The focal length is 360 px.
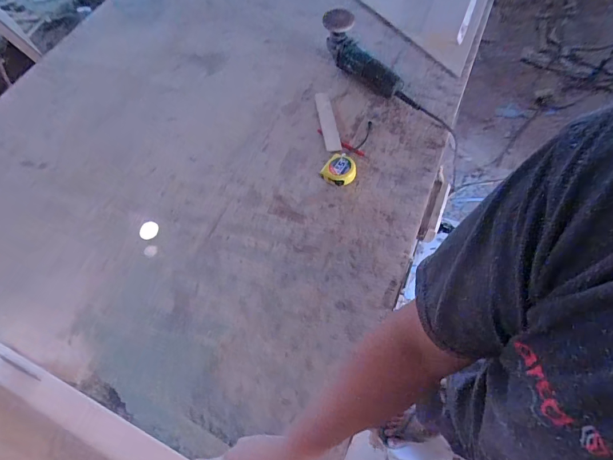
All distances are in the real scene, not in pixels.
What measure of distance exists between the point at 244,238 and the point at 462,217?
45.71 inches

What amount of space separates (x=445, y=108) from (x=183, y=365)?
81.0cm

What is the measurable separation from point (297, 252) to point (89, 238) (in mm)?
449

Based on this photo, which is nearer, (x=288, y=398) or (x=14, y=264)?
(x=288, y=398)

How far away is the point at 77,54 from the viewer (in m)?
1.053

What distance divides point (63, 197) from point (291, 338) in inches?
25.57

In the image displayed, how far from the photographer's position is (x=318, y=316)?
2.160 feet

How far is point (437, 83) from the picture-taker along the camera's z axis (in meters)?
0.889

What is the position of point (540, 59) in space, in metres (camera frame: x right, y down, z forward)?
(1.259, -0.918, 1.929)

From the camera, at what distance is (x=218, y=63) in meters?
1.119

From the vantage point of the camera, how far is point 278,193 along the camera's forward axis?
80.5cm

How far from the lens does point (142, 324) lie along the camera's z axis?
2.227 ft

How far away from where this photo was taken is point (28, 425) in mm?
580

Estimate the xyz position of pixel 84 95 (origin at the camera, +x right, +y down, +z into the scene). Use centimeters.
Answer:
(-63.2, -38.3, 102.4)

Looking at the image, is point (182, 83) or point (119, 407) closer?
point (119, 407)

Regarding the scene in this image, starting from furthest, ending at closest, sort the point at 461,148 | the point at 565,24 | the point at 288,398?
the point at 565,24, the point at 461,148, the point at 288,398

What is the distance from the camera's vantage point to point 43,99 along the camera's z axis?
102.0cm

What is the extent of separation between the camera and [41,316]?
69.5cm

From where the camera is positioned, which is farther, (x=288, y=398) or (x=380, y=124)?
(x=380, y=124)

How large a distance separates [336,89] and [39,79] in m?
0.829

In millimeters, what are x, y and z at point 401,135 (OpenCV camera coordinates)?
(226, -225, 851)

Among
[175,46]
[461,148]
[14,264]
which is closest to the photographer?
[14,264]

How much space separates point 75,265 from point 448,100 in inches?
36.82
